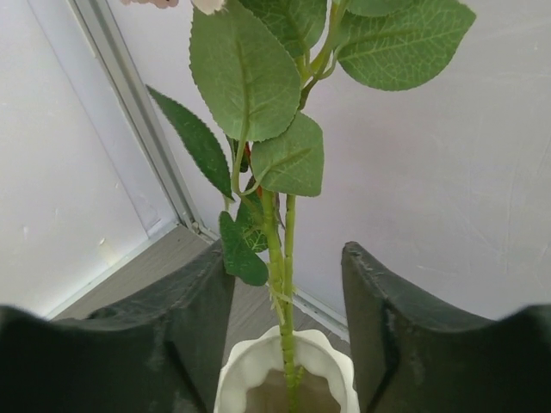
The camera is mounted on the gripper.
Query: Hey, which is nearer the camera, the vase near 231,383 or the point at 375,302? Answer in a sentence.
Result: Of the two, the vase near 231,383 and the point at 375,302, the one nearest the camera is the point at 375,302.
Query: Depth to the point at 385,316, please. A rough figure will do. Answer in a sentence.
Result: In camera coordinates, the point at 385,316 has a depth of 77mm.
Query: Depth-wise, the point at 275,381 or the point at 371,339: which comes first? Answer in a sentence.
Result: Of the point at 275,381 and the point at 371,339, nearest the camera position is the point at 371,339.
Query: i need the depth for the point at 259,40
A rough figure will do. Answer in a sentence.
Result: The point at 259,40 has a depth from the camera of 99mm.
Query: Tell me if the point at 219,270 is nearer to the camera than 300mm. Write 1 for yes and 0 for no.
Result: 1
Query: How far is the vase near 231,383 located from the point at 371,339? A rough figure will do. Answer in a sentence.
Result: The Euclidean distance from the vase near 231,383 to the point at 371,339 measures 107mm.
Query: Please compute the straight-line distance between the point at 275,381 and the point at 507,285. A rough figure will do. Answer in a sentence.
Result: The vector from the point at 275,381 to the point at 507,285 has a length of 189mm.
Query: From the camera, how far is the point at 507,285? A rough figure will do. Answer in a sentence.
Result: The distance between the lens and the point at 507,285 is 260mm.
